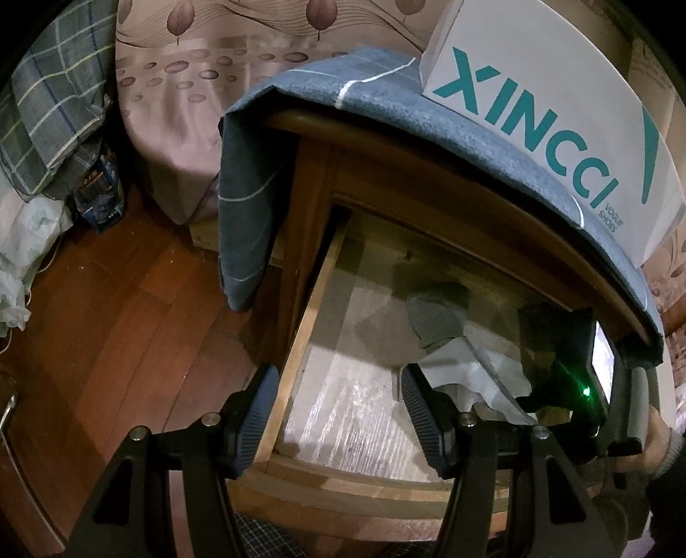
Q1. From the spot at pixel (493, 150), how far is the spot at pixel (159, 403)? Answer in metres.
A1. About 0.612 metres

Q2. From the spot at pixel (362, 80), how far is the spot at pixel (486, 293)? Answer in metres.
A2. About 0.354 metres

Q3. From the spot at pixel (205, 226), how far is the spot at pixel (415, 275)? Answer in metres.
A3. About 0.454 metres

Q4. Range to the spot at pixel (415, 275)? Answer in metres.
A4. About 0.348 metres

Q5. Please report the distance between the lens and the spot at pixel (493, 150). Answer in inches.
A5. About 3.4 inches

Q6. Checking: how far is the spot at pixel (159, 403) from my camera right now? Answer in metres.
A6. About 0.415 metres

